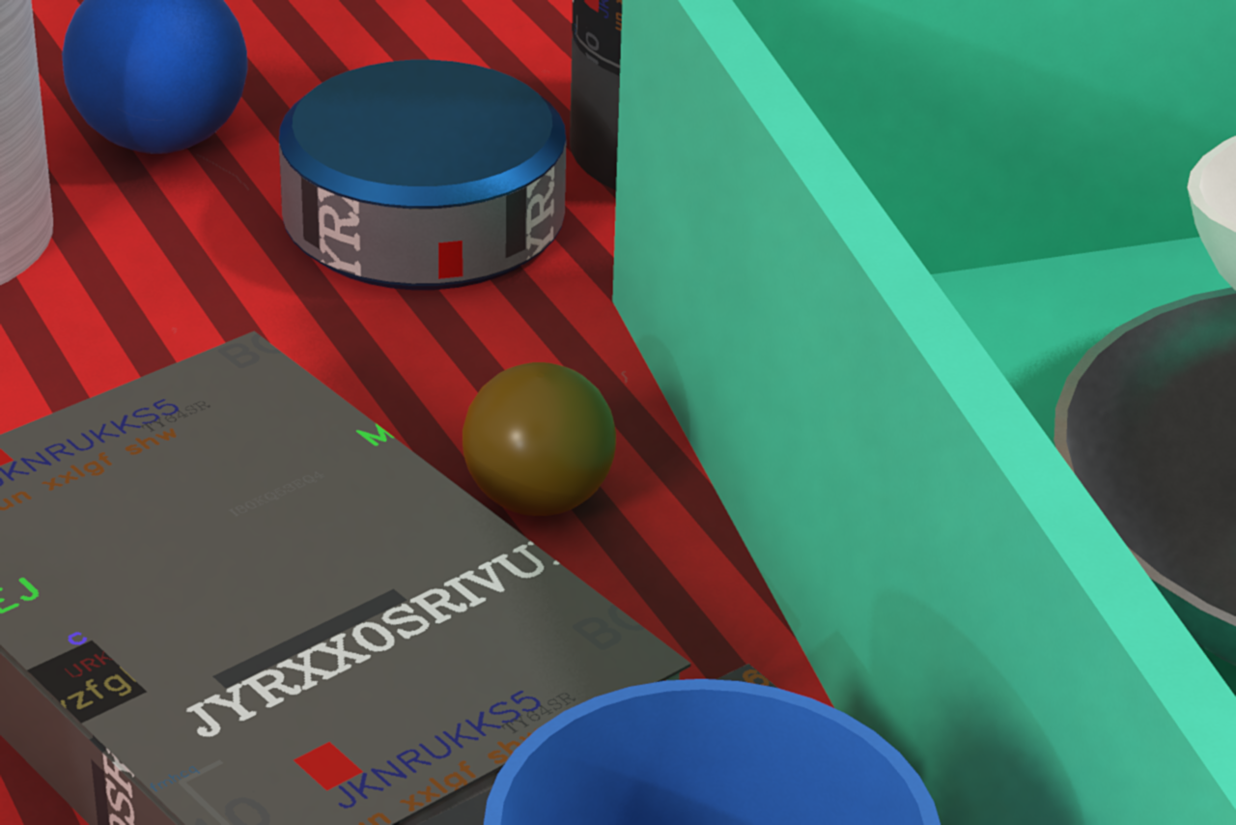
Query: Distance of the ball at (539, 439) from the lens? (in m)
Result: 0.71 m
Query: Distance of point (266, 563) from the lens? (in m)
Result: 0.67 m
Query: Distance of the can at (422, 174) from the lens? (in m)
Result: 0.81 m
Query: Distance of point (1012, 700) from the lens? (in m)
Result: 0.57 m
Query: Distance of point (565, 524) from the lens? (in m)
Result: 0.74 m
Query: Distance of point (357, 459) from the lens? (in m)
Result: 0.71 m
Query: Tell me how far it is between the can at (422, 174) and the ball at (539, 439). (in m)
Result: 0.13 m
